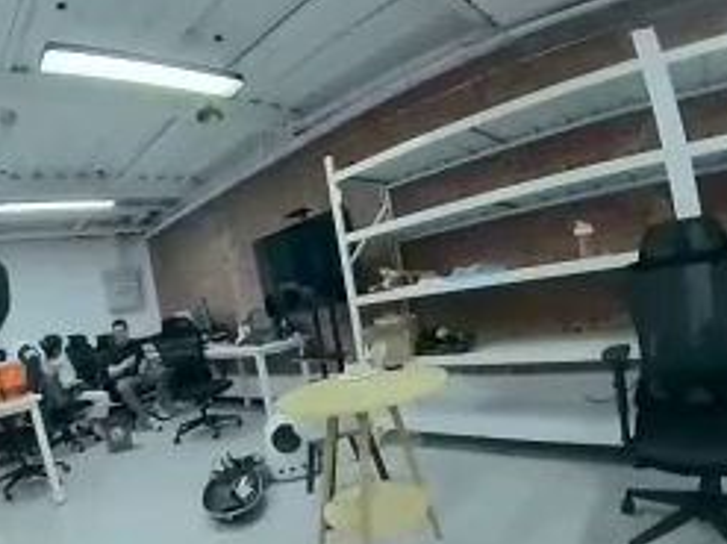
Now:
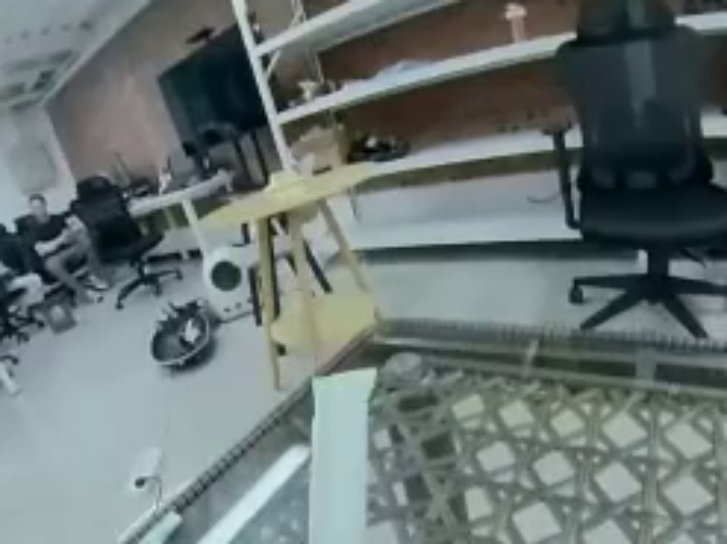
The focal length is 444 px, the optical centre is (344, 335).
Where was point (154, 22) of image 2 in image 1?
[257, 191]
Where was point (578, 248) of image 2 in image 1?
[632, 458]
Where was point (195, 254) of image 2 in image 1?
[258, 404]
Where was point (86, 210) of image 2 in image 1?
[165, 343]
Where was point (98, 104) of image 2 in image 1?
[194, 248]
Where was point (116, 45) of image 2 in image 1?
[219, 203]
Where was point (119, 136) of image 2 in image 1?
[208, 280]
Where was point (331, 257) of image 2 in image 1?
[386, 433]
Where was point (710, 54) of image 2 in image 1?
out of view
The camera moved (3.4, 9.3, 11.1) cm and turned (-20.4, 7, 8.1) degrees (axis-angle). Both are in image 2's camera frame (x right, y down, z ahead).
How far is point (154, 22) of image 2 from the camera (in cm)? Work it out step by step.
Same point in image 1: (257, 191)
Lens distortion: too large to triangulate
Estimated depth ≈ 320.5 cm
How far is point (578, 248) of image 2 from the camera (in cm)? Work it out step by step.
Same point in image 1: (632, 458)
Lens distortion: too large to triangulate
Estimated depth ≈ 196.6 cm
